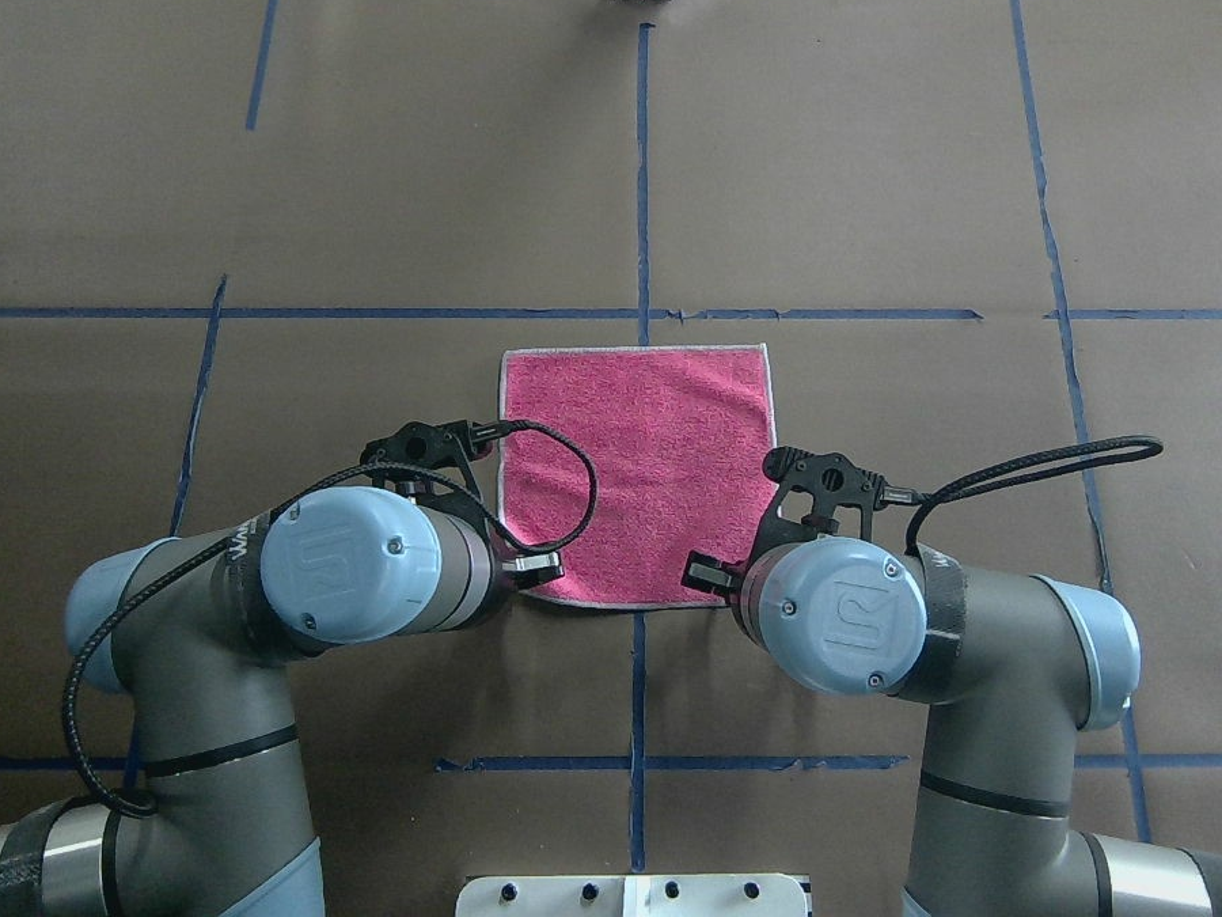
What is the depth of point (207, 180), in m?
0.942
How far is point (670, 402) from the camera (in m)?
0.862
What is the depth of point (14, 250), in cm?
91.4
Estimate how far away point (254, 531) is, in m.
0.495
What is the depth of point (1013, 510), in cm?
82.9
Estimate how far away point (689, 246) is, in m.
0.925
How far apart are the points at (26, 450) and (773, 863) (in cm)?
73.3
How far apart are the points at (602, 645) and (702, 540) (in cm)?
12.2
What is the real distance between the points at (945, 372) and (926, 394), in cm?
3.2
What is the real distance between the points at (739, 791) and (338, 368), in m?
0.510
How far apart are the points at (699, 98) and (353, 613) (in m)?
0.708
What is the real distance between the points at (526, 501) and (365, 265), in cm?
28.9
